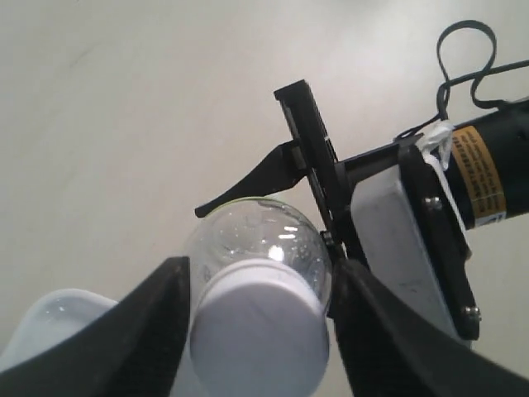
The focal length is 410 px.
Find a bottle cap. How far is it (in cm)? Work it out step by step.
Location: (259, 337)
Edge pixels: (191, 327), (326, 327)
Size in pixels = 326 - 191 = 135 px
Physical size ≈ 3.8 cm
Depth = focal length × physical size / size in pixels = 410 × 3.8 / 135 = 11.5 cm
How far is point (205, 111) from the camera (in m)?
0.387
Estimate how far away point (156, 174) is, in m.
0.350
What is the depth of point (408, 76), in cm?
46.6
